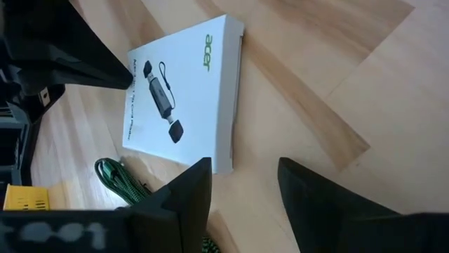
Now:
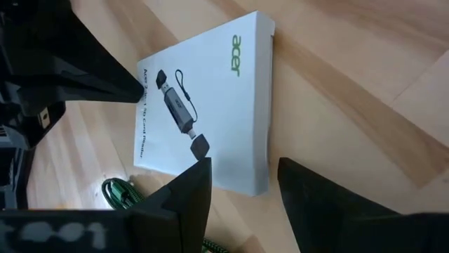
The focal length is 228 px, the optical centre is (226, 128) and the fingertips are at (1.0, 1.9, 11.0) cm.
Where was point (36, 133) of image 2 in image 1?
[35, 112]
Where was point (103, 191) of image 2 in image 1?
[96, 169]
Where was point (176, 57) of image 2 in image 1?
[160, 50]
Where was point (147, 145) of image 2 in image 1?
[134, 128]
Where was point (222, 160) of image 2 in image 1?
[193, 142]
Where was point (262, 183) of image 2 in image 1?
[224, 163]
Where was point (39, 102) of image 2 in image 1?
[38, 84]
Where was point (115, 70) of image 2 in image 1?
[106, 59]
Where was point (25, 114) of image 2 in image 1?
[26, 94]
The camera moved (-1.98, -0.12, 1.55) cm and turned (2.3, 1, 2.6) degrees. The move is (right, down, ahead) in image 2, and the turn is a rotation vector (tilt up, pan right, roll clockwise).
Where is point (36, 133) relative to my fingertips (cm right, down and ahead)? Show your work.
Match in image 1: (35, 112)
Lens distortion: small
With the camera's turn undone = (35, 112) rotated by (-2.3, -1, -2.6) degrees = (28, 130)
Shift in x = 28 - 36 = -8 px, too small to triangulate
Depth ≈ 19.6 cm
Right of the camera ≈ -16.6 cm
Down from the camera ≈ 0.4 cm
Offset = (right, down, depth) - fingertips = (-16.6, 0.4, 19.6) - (1.0, 1.9, 11.0) = (-17.6, -1.5, 8.6) cm
Between the fingers? no
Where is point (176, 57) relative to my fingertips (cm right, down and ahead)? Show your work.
Match in image 1: (160, 50)
Lens distortion: small
With the camera's turn undone = (160, 50) rotated by (-2.3, -1, -2.6) degrees = (153, 63)
Shift in x = 153 - 176 = -23 px
Pixels from centre = 153 - 226 = -73 px
Depth = (focal length × move right - pixels from centre × move ahead) / shift = (228 × (-1.98) - (-73) × 1.55) / (-23) = (-451.44 - (-113.15)) / (-23) = -338.29 / (-23) = 14.7 cm
Right of the camera = (x - centre x) × depth / focal length = (176 - 226) × 14.7 / 228 = -3.2 cm
Down from the camera = (y - centre y) × depth / focal length = (57 - 128) × 14.7 / 228 = -4.6 cm
Offset = (right, down, depth) - fingertips = (-3.2, -4.6, 14.7) - (1.0, 1.9, 11.0) = (-4.2, -6.5, 3.7) cm
Between the fingers? no
